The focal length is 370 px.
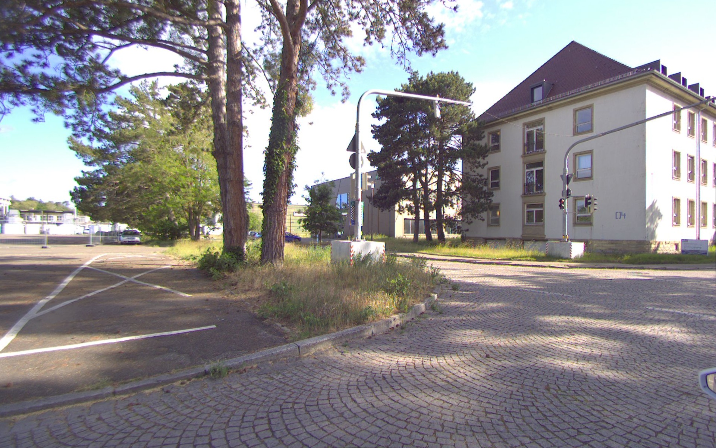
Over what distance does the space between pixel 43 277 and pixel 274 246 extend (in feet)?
18.6

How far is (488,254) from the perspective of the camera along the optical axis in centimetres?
2172

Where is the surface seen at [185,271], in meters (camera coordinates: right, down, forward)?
(-5.14, 1.27, 10.76)

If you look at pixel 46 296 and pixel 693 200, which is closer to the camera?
pixel 46 296

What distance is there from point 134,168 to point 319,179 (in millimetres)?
18096

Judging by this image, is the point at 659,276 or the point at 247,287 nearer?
the point at 247,287

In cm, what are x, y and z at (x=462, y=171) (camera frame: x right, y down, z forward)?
(997, -516, 3608)

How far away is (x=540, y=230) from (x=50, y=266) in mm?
32499

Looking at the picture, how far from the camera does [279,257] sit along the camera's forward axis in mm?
10925

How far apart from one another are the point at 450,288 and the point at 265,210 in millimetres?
5707

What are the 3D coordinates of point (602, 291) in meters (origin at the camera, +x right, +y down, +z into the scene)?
(5.99, 1.54, 9.10)

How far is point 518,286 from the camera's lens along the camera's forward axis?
10.0m

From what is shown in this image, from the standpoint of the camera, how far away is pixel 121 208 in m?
40.0

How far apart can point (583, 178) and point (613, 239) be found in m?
5.03

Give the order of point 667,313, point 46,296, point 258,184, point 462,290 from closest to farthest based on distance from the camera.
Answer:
1. point 667,313
2. point 46,296
3. point 462,290
4. point 258,184

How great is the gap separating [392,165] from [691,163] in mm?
24927

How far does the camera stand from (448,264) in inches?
625

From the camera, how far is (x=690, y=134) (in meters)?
30.5

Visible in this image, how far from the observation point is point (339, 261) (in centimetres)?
1152

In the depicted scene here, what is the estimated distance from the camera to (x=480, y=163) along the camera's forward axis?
32356 mm

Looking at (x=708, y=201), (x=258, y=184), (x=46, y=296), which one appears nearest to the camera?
(x=46, y=296)

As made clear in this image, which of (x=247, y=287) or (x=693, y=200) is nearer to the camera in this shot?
(x=247, y=287)

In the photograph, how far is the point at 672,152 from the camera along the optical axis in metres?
28.8
